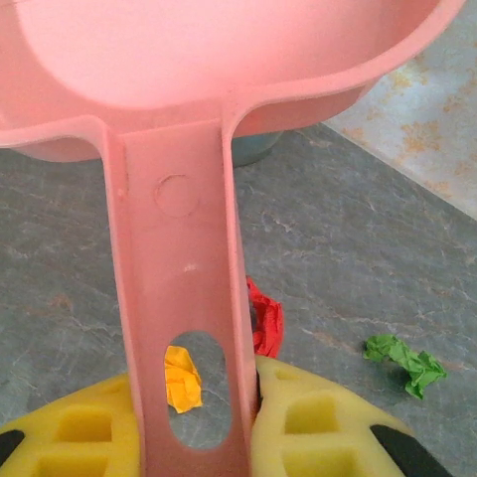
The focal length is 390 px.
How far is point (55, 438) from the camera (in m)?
0.064
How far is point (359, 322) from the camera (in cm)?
38.5
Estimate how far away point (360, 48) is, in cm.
10.2
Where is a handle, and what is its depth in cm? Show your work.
Position in the image: (175, 234)
Edge pixels: (120, 311), (247, 296)
Size in the image = √((247 - 120)² + (311 - 296)²) = 128 px
Real size ≈ 2.4 cm
Depth = focal length × real size / size in the image = 390 × 2.4 / 128 = 7.3 cm
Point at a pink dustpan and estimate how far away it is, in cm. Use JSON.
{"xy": [147, 86], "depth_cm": 11.5}
